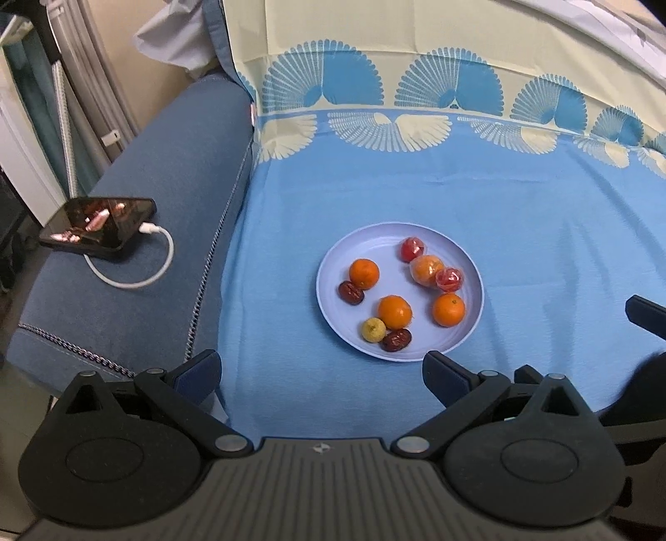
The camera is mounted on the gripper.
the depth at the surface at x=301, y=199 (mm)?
roughly 495 millimeters
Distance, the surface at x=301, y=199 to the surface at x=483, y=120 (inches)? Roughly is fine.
roughly 19 inches
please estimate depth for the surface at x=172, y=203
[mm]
roughly 317 millimeters
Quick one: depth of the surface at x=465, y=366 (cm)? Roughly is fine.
roughly 30 centimeters
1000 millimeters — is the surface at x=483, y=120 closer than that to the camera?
yes
